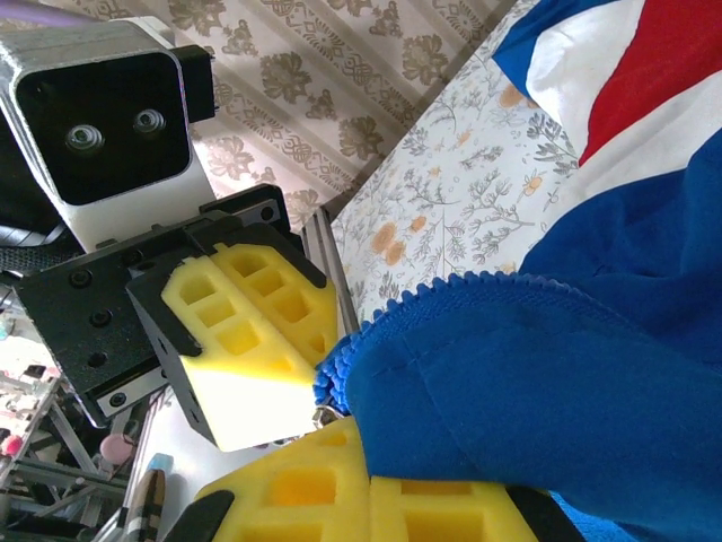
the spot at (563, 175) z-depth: 0.33 meters
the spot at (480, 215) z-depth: 0.39 meters
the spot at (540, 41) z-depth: 0.37 meters
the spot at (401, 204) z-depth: 0.50 meters
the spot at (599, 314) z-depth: 0.08 meters
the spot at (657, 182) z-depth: 0.23 meters
